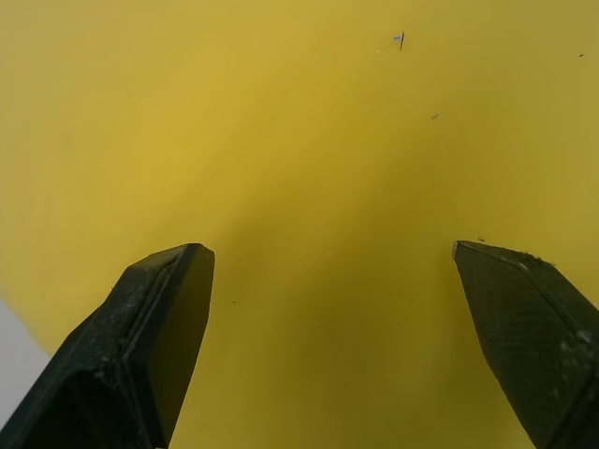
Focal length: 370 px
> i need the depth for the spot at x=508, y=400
7.6 centimeters.
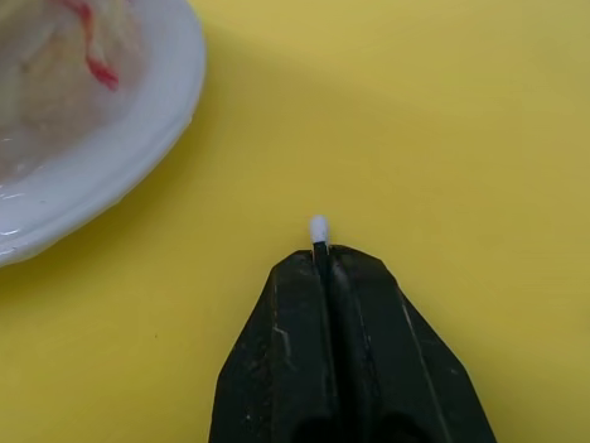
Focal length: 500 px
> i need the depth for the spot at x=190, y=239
10.5 centimeters.
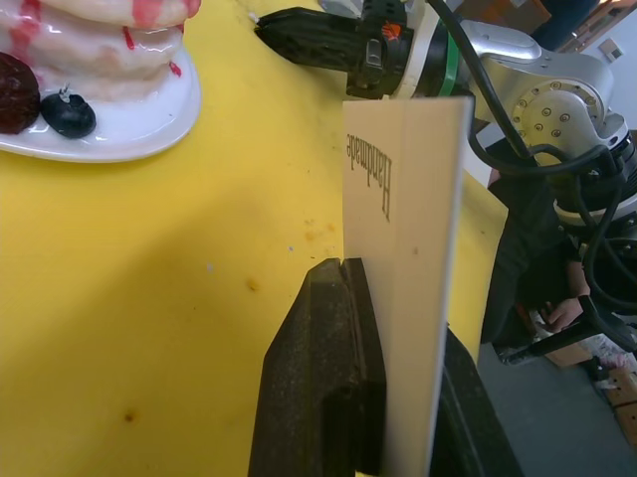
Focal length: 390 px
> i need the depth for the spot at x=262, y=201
17.5 centimeters.
